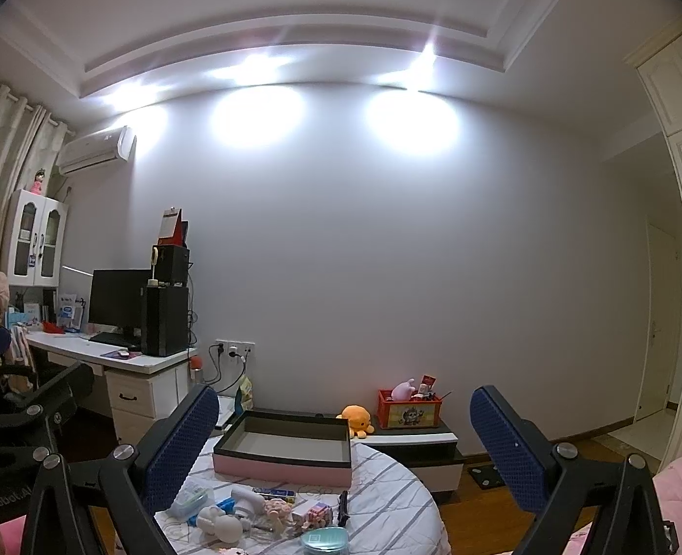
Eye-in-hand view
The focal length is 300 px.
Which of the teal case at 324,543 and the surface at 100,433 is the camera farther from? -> the surface at 100,433
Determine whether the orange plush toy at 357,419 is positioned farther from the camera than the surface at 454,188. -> no
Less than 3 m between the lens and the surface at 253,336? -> yes
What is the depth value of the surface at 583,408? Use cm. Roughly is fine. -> 167 cm
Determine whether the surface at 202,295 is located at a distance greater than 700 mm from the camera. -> yes
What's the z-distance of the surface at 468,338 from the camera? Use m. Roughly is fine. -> 1.71 m
